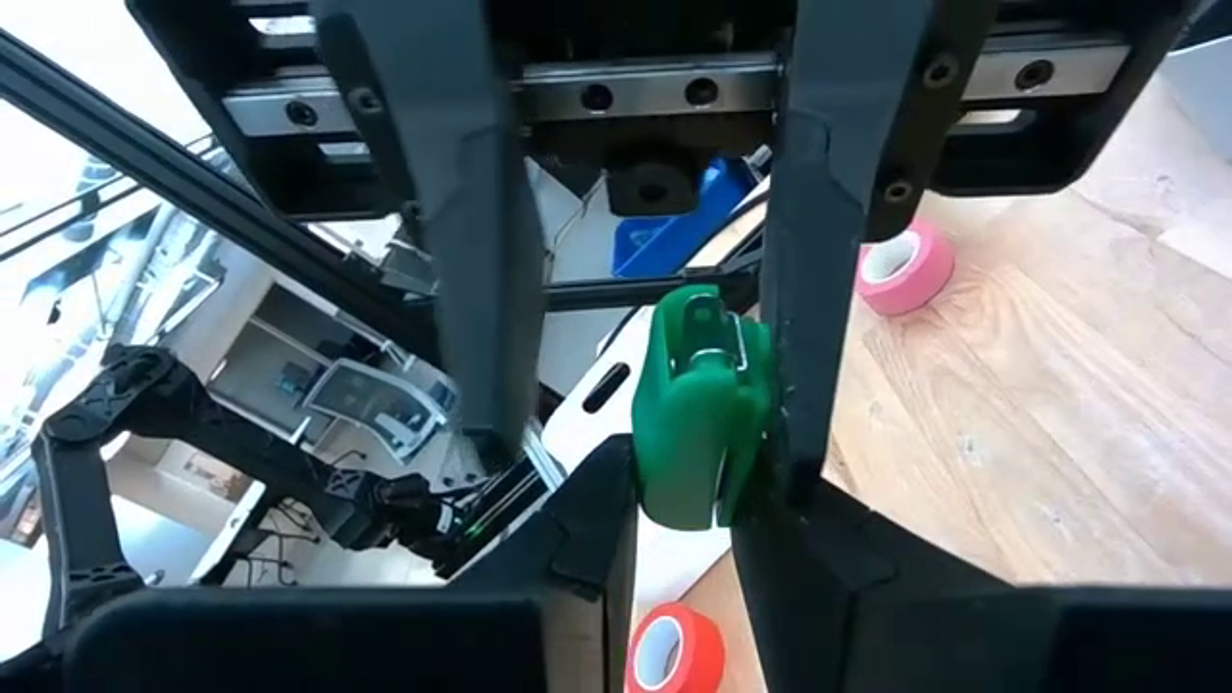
The depth of the small green stapler at (697, 393) is 0.080 m.
The estimated width of the small green stapler at (697, 393) is 0.021 m.
